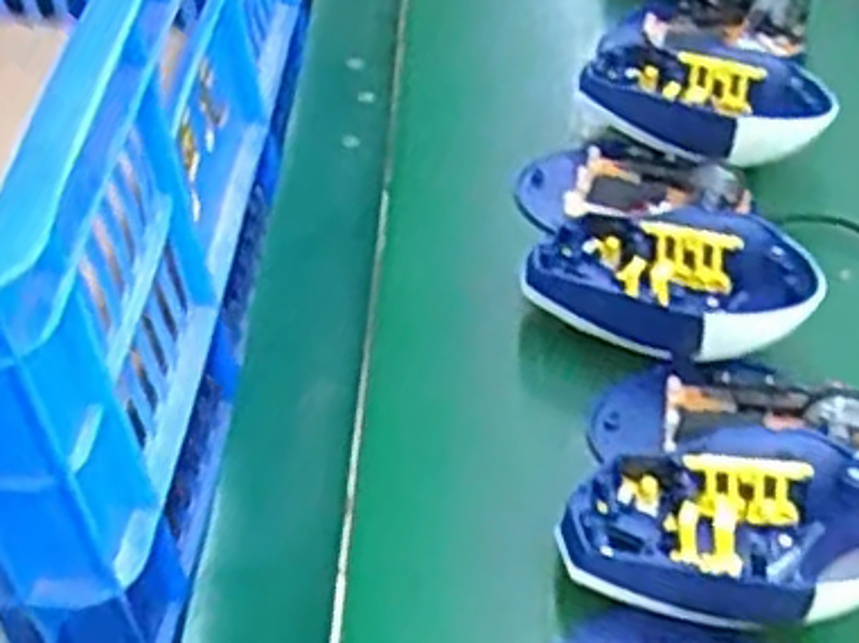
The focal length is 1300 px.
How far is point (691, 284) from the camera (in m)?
0.51
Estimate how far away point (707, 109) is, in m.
0.60
